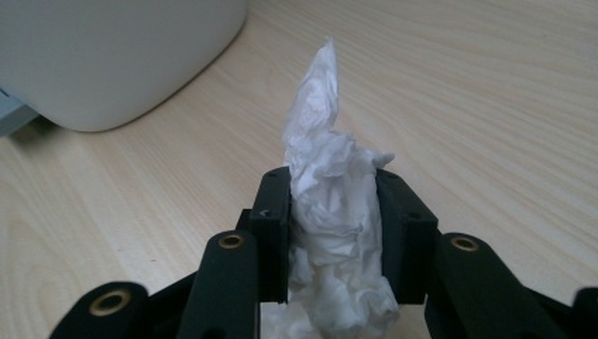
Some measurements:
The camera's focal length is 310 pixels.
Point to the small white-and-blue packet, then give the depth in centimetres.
I can't answer that: there isn't a small white-and-blue packet in the photo.
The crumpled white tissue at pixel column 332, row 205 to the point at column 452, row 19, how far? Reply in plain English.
The segment joining the crumpled white tissue at pixel column 332, row 205 and the point at column 452, row 19 has a length of 20.8 centimeters.
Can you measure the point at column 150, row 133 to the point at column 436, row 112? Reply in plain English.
The distance separating the point at column 150, row 133 and the point at column 436, row 112 is roughly 18.1 centimeters.
